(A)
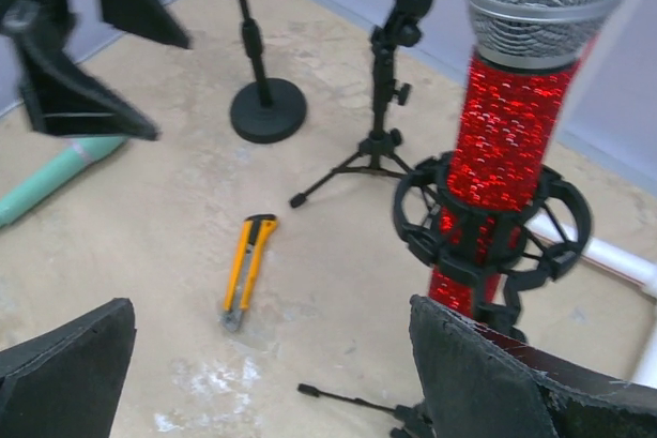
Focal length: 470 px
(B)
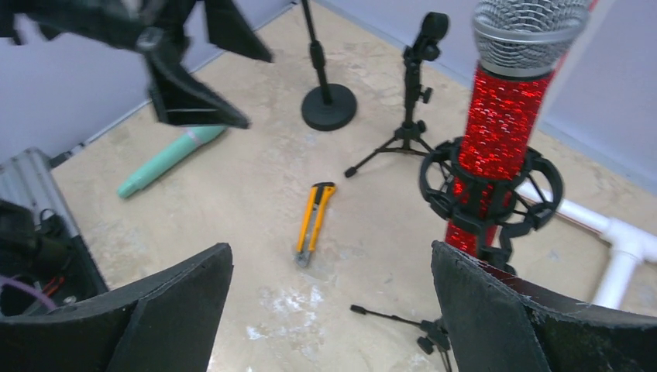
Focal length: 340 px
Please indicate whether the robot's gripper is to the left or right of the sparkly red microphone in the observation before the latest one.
left
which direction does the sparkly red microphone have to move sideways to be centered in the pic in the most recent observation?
left
